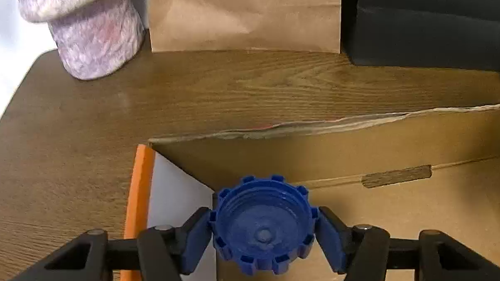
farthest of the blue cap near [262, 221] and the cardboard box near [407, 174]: the cardboard box
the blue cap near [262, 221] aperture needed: 47 mm
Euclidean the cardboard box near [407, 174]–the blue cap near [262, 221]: 129 mm
